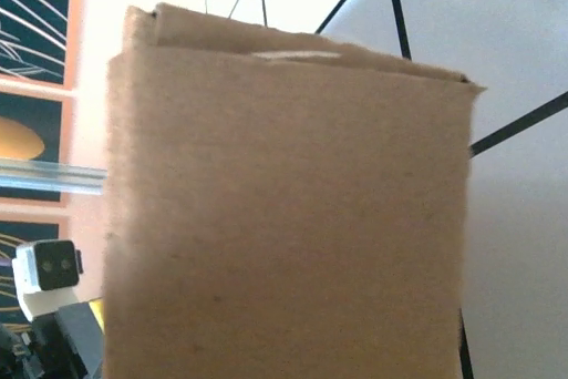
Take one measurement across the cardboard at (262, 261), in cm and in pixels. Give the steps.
True span ≈ 5.3 cm
Endpoints: (107, 259), (461, 265)
Apparent span = √((461 - 107)² + (265 - 259)²) = 354 px
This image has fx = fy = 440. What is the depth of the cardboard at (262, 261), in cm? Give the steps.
Depth = focal length · true span / apparent span = 440 · 5.3 / 354 = 6.6 cm
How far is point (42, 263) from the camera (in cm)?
34.8
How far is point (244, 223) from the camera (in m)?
0.063
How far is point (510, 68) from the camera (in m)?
0.125
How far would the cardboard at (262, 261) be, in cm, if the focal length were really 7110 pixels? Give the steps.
Depth = focal length · true span / apparent span = 7110 · 5.3 / 354 = 106.4 cm
